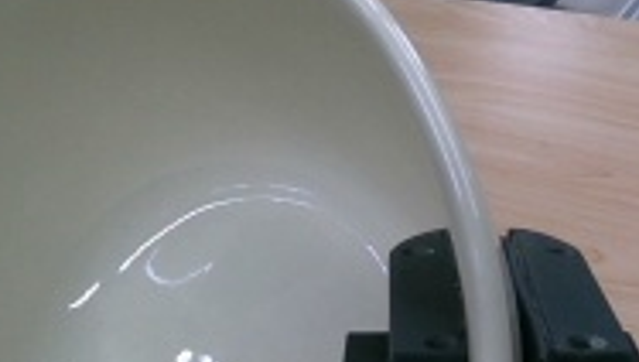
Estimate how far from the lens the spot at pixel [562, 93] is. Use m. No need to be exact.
0.44 meters
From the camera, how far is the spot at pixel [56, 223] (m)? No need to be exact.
0.18 meters
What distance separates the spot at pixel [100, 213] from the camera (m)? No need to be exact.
0.18 meters
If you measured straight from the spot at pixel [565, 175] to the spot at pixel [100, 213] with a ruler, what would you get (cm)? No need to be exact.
26 centimeters
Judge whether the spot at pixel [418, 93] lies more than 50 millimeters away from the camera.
yes
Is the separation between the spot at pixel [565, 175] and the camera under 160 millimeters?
no
